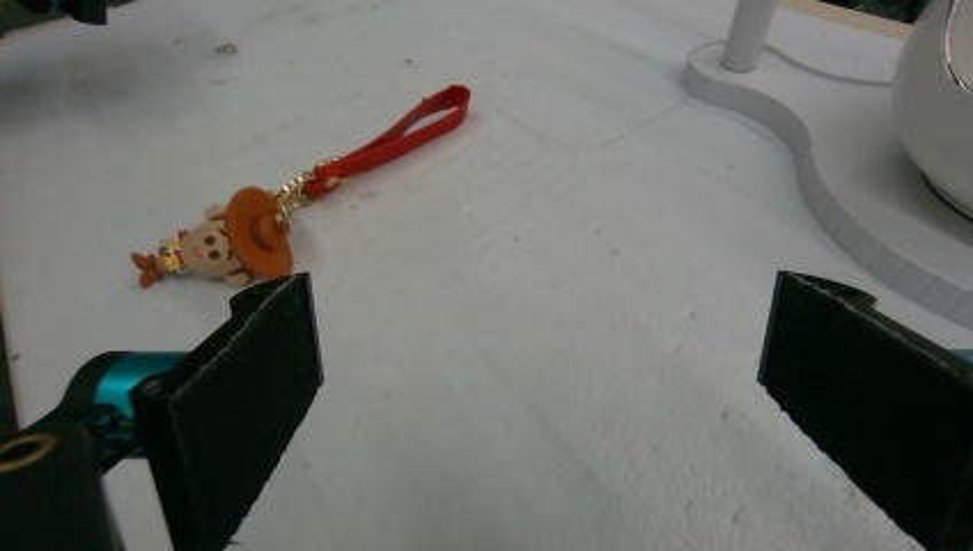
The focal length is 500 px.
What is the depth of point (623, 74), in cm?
32.0
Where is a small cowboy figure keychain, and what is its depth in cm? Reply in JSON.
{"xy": [235, 249], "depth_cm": 19.9}
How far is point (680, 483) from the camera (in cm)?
15.3
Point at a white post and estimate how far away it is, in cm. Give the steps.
Position in the image: (749, 26)
Opposite edges: (730, 28), (765, 39)
Size in the image = √((765 - 730)² + (39 - 28)²) = 37 px
Actual size ≈ 2.0 cm
Distance from the camera = focal length × actual size / size in the image = 500 × 2.0 / 37 = 27.0 cm
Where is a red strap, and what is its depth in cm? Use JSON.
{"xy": [395, 143], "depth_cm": 26.7}
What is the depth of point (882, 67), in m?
0.303
